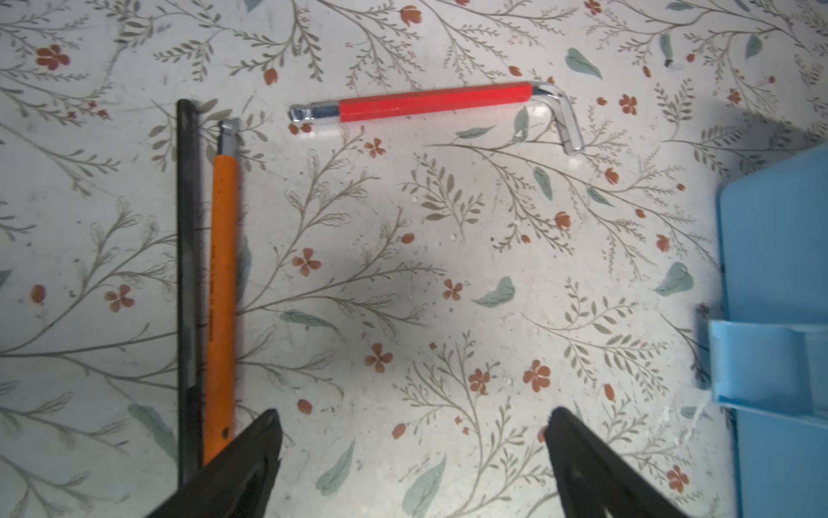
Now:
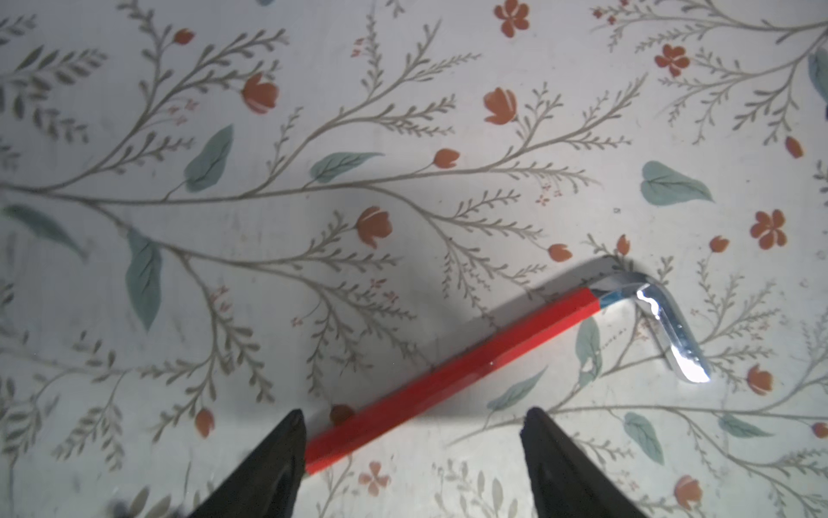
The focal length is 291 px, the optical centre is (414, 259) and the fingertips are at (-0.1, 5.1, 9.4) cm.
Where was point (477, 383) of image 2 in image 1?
[451, 114]
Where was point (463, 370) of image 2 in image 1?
[444, 100]
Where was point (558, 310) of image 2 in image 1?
[507, 91]
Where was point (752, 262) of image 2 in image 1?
[617, 116]
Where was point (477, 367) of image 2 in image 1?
[452, 103]
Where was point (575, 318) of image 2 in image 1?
[516, 98]
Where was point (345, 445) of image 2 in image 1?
[359, 113]
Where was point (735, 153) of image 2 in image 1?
[617, 62]
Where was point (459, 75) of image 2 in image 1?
out of view
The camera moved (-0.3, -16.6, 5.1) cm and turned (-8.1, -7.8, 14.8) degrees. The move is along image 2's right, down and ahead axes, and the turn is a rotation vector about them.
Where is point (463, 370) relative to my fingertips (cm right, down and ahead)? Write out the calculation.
Match in image 1: (444, 100)
Lens distortion: small
With the camera's turn undone = (444, 100) rotated by (8.1, 7.8, -14.8) degrees = (437, 31)
Disparity in y = 31 − 370 = -339 px
Pixels from centre = 31 − 259 = -228 px
Depth = (focal length × move down − pixels from centre × move ahead) ÷ disparity = (291 × (-16.6) − (-228) × 5.1) ÷ (-339) = (-4830.6 − (-1162.8)) ÷ (-339) = -3667.8 ÷ (-339) = 10.8 cm
Right of the camera ≈ 1.8 cm
Down from the camera ≈ 3.8 cm
From the fingertips = (right, down, depth) − fingertips = (1.8, 3.8, 10.8) − (-0.1, 5.1, 9.4) = (1.9, -1.3, 1.4) cm
Between the fingers? no
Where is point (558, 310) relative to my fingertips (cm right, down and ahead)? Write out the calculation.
Match in image 1: (507, 91)
Lens distortion: small
With the camera's turn undone = (507, 91) rotated by (8.1, 7.8, -14.8) degrees = (505, -7)
Disparity in y = -7 − 310 = -317 px
Pixels from centre = -7 − 259 = -266 px
Depth = (focal length × move down − pixels from centre × move ahead) ÷ disparity = (291 × (-16.6) − (-266) × 5.1) ÷ (-317) = (-4830.6 − (-1356.6)) ÷ (-317) = -3474 ÷ (-317) = 11.0 cm
Right of the camera = (x − centre x) × depth ÷ focal length = (558 − 414) × 11.0 ÷ 291 = 5.4 cm
Down from the camera = (y − centre y) × depth ÷ focal length = (310 − 259) × 11.0 ÷ 291 = 1.9 cm
From the fingertips = (right, down, depth) − fingertips = (5.4, 1.9, 11.0) − (-0.1, 5.1, 9.4) = (5.5, -3.2, 1.6) cm
Between the fingers? no
